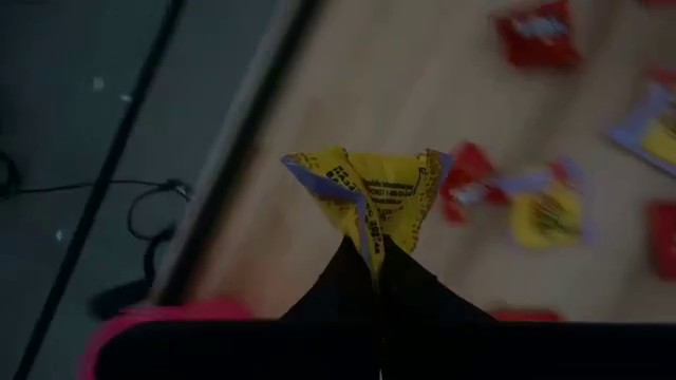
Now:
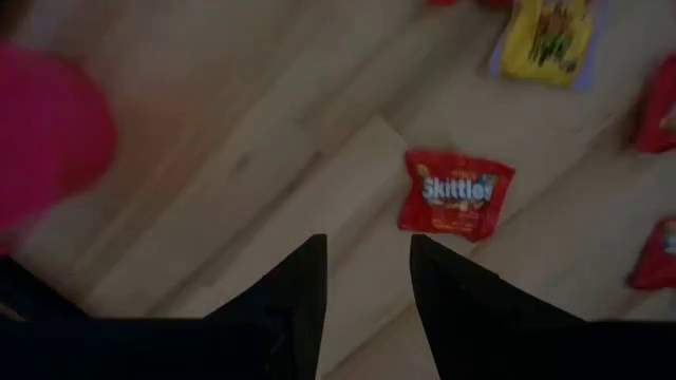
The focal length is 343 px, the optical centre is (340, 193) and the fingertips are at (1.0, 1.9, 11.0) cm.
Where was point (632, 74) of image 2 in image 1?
[631, 221]
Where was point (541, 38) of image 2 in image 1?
[538, 219]
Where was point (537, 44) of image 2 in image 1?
[539, 225]
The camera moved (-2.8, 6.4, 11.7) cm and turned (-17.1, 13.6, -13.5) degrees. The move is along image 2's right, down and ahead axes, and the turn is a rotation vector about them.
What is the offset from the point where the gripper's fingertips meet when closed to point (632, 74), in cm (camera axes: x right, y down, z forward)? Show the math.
Match in image 1: (631, 221)
Lens distortion: small
Without the rotation = (631, 221) rotated by (17.1, -13.6, 13.5) degrees = (511, 171)
Disparity in x = 511 - 632 = -121 px
Pixels from centre = 511 - 340 = 171 px
Depth = (focal length * move right - pixels from centre * move ahead) / disparity = (343 * (-2.8) - 171 * 11.7) / (-121) = (-960.4 - 2000.7) / (-121) = -2961.1 / (-121) = 24.5 cm
Right of the camera ~ 21.1 cm
Down from the camera ~ -8.6 cm
From the fingertips = (right, down, depth) - fingertips = (21.1, -8.6, 24.5) - (1.0, 1.9, 11.0) = (20.1, -10.5, 13.5) cm
Between the fingers? no
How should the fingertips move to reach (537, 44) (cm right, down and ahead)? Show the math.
Match in image 1: (539, 225)
Lens distortion: small
Without the rotation = (539, 225) rotated by (17.1, -13.6, 13.5) degrees = (442, 157)
Disparity in y = 157 - 44 = 113 px
Pixels from centre = 157 - 193 = -36 px
Depth = (focal length * move down - pixels from centre * move ahead) / disparity = (343 * 6.4 - (-36) * 11.7) / 113 = (2195.2 - (-421.2)) / 113 = 2616.4 / 113 = 23.2 cm
Right of the camera ~ 13.5 cm
Down from the camera ~ -10.2 cm
From the fingertips = (right, down, depth) - fingertips = (13.5, -10.2, 23.2) - (1.0, 1.9, 11.0) = (12.5, -12.1, 12.2) cm
Between the fingers? no
